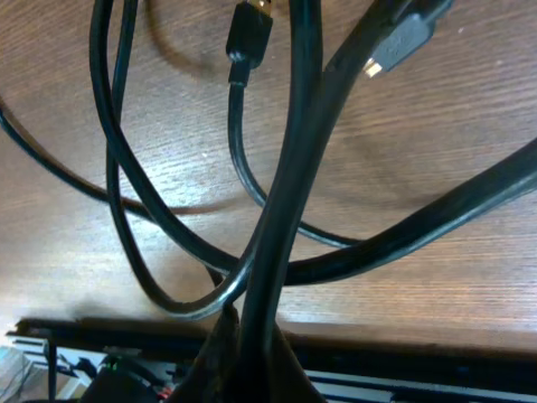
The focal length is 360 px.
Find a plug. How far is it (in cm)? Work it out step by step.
Position in the image: (250, 29)
Opposite edges: (228, 36), (267, 45)
Apparent size = sqrt((267 - 228)^2 + (45 - 36)^2) = 40 px
True size: about 1.6 cm
Depth = focal length * true size / apparent size = 360 * 1.6 / 40 = 14.4 cm
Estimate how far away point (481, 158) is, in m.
0.15
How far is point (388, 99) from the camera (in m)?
0.15
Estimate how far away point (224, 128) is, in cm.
18.8
